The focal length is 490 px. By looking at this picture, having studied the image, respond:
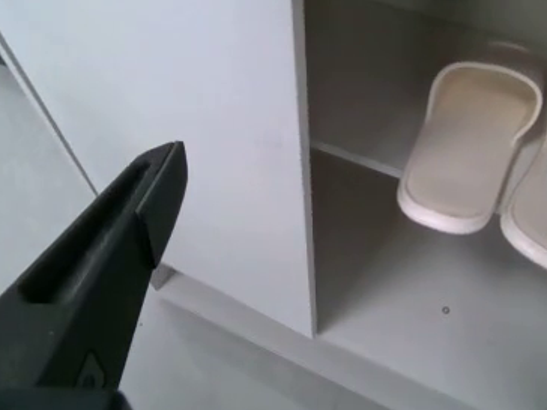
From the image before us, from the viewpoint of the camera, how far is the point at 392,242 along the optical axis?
597 millimetres

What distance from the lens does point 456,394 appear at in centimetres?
49.4

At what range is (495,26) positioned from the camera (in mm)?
458

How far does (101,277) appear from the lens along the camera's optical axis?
0.09m

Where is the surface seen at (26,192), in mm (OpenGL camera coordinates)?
(-413, 22, -892)

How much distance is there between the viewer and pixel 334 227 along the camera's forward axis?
621 millimetres

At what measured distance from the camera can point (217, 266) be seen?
1.736 feet

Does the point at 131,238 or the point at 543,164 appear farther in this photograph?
the point at 543,164

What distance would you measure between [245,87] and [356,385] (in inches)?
18.92

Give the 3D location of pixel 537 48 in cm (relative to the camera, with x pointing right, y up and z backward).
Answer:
(25.7, 15.2, -44.1)

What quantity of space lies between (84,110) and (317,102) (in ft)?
0.64

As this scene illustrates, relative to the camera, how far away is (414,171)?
1.180ft

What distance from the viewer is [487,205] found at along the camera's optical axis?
1.095ft

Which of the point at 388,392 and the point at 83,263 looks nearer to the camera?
the point at 83,263

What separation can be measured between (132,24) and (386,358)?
407 millimetres

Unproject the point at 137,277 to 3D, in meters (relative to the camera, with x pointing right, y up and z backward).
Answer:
(-0.027, -0.015, -0.106)

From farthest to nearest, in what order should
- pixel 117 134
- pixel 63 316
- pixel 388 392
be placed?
pixel 388 392 > pixel 117 134 > pixel 63 316

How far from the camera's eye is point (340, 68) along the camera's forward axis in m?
0.45

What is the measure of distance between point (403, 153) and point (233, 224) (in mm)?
159

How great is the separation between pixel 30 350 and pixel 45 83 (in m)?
0.41

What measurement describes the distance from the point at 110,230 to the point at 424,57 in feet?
1.37

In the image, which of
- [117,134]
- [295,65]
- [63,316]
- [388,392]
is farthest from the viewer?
[388,392]

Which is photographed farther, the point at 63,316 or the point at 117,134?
the point at 117,134
